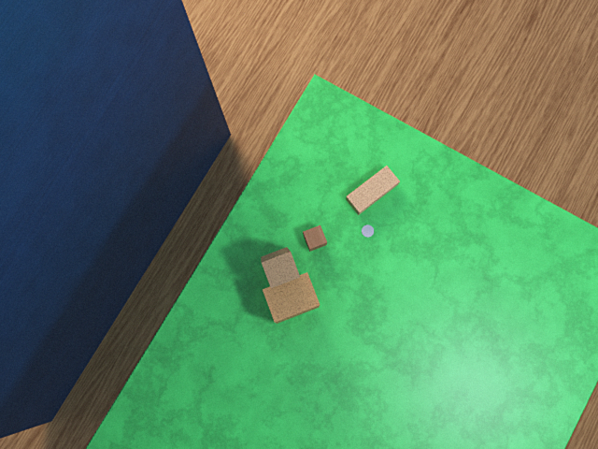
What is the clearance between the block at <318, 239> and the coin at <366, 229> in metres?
Approximately 0.074 m
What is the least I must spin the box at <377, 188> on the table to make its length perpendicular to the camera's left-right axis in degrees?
Approximately 55 degrees
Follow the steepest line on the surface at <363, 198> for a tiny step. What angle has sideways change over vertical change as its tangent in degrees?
Approximately 90 degrees
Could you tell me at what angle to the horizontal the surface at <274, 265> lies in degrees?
Approximately 12 degrees
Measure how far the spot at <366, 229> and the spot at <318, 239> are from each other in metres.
Approximately 0.106 m
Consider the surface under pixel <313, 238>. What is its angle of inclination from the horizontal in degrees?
Approximately 0 degrees
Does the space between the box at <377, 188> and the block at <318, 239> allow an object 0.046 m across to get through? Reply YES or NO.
YES
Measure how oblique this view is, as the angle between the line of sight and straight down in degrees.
Approximately 10 degrees
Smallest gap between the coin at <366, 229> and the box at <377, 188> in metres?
Approximately 0.024 m
